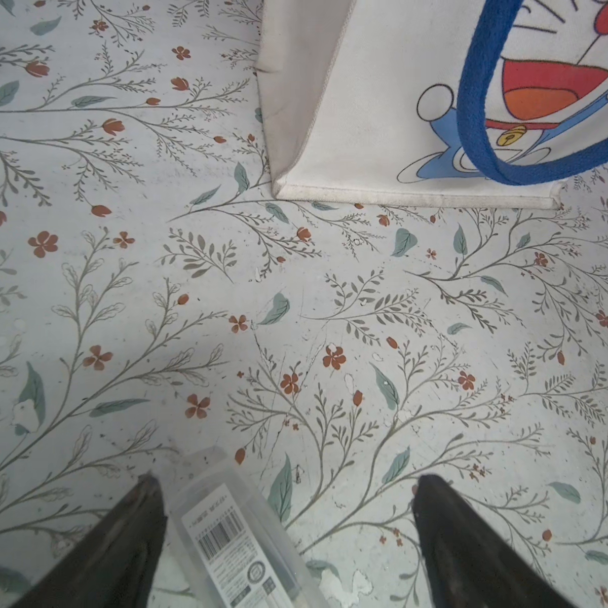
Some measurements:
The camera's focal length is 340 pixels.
Prompt: how much do we shift the wrist sideways to center the fingers on the canvas bag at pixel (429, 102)
Answer in millimetres. Positive means right.
Response: 83

Prompt: The gripper must shift which way to line up with the paper barcode label at pixel (227, 528), left or right?
Response: left

Prompt: up or down in the cam view to aim at the canvas bag
Response: up

